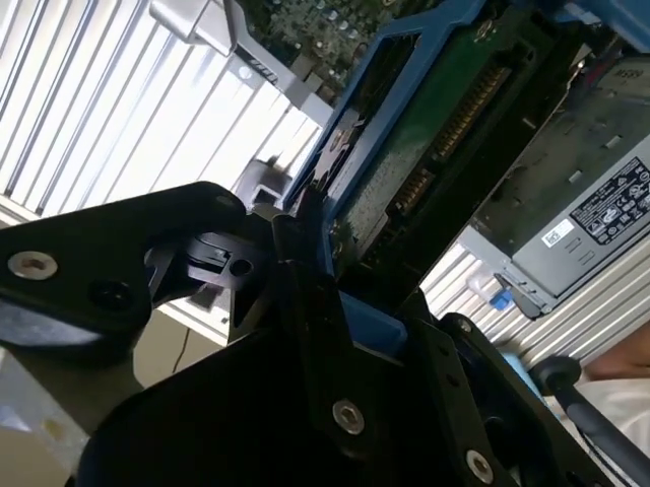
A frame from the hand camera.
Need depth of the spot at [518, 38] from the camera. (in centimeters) 9.7 cm
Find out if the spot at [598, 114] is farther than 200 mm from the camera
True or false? True
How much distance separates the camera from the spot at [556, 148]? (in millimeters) 393 mm
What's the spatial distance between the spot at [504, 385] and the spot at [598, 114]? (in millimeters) 378 mm
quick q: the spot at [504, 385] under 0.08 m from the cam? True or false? False
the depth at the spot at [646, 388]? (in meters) 0.713 m
